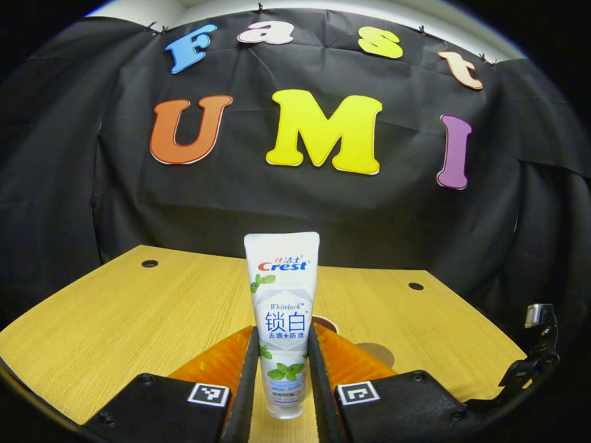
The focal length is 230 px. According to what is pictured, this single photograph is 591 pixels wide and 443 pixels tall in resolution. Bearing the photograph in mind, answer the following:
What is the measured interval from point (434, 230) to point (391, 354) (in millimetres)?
542

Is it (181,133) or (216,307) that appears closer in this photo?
(216,307)

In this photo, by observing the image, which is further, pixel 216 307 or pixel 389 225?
pixel 389 225

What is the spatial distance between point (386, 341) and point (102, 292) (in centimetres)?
60.0

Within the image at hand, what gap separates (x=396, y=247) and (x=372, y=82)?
64.0cm

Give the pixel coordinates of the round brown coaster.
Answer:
(377, 353)

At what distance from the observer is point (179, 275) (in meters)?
0.498

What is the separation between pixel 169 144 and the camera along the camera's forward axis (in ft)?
1.968

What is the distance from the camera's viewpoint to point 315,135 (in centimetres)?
60.4

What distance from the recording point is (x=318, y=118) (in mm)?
596

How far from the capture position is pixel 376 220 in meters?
0.651

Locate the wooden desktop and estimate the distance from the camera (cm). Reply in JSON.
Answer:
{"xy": [119, 316], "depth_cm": 28.4}

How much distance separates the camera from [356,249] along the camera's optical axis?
667 mm

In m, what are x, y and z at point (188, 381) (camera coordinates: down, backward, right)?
(0.071, -0.058, -0.042)

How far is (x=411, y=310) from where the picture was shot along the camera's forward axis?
1.390 ft

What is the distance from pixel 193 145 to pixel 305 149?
1.134ft

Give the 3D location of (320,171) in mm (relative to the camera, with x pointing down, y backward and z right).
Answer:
(-163, -629, 73)

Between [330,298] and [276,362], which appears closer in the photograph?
[276,362]

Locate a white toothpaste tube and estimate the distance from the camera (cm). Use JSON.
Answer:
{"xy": [282, 309], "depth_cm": 11.5}

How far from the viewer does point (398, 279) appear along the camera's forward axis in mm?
603
